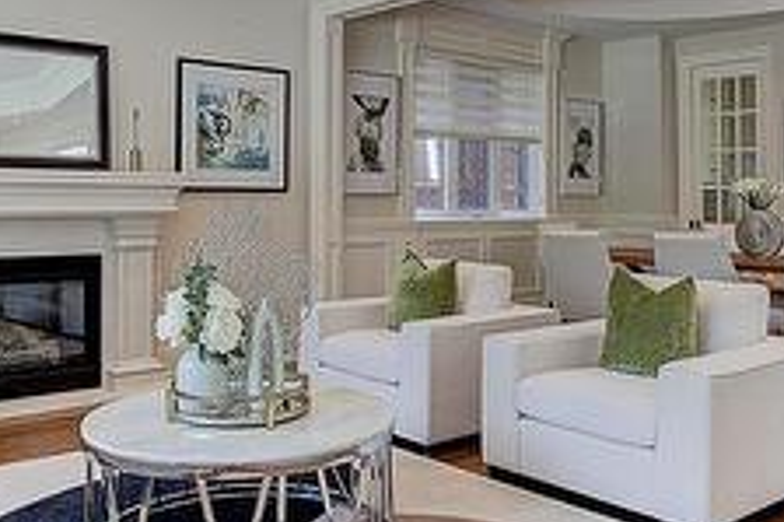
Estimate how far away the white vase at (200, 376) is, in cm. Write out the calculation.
Endpoints: (171, 374), (229, 374)
Real size ≈ 17.5 cm
Size in the image = 229 − 171 = 58 px
Focal length ≈ 950 px
Depth = focal length × real size ÷ size in the image = 950 × 17.5 ÷ 58 = 286.6 cm
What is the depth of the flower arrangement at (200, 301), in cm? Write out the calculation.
Endpoints: (201, 257), (201, 352)
Real size ≈ 28.6 cm
Size in the image = 352 − 257 = 95 px
Depth = focal length × real size ÷ size in the image = 950 × 28.6 ÷ 95 = 286.0 cm
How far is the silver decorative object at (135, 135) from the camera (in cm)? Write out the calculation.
Endpoints: (133, 106), (136, 172)
Real size ≈ 36.9 cm
Size in the image = √((136 − 133)² + (172 − 106)²) = 66 px
Depth = focal length × real size ÷ size in the image = 950 × 36.9 ÷ 66 = 531.1 cm
